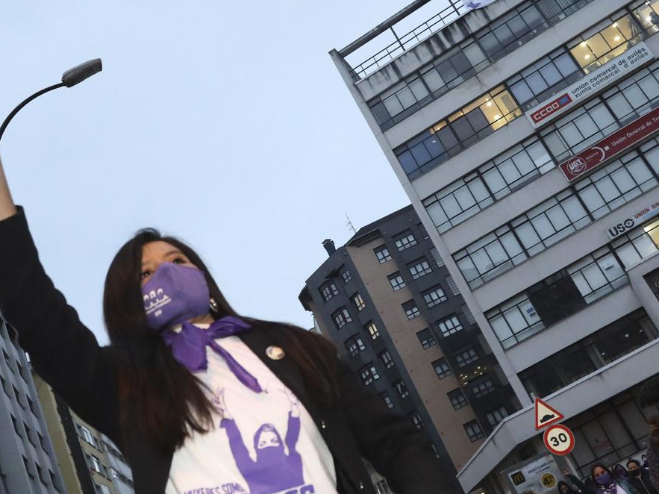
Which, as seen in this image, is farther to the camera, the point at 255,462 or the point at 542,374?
the point at 542,374

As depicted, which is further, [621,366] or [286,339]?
[621,366]

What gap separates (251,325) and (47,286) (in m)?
0.64

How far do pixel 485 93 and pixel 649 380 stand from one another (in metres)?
16.0

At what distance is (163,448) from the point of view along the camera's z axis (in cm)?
227

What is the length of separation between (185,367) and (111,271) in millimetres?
450

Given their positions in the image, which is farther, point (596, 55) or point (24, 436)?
point (24, 436)

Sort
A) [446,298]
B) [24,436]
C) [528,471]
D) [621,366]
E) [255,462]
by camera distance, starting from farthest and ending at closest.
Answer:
[446,298] → [24,436] → [621,366] → [528,471] → [255,462]

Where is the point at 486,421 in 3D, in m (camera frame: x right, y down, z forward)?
(12.13, 13.61, 70.97)

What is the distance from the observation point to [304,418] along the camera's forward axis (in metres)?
2.39

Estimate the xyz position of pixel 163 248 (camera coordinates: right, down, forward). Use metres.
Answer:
(-0.52, 0.00, 2.79)

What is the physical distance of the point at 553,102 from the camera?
43.0m

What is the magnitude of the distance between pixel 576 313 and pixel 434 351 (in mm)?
36460

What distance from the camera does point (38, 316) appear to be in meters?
2.31

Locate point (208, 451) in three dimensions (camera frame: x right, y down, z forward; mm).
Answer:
(-308, 517, 2273)

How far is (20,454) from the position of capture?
50.6 metres

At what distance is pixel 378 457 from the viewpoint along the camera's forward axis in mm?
2411

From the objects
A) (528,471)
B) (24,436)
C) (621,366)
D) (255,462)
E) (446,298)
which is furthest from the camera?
(446,298)

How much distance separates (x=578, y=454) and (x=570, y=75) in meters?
17.7

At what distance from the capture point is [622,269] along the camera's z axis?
40.8 meters

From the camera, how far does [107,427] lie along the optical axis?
7.92 ft

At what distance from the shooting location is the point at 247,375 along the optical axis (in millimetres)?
2434

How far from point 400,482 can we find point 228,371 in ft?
1.81
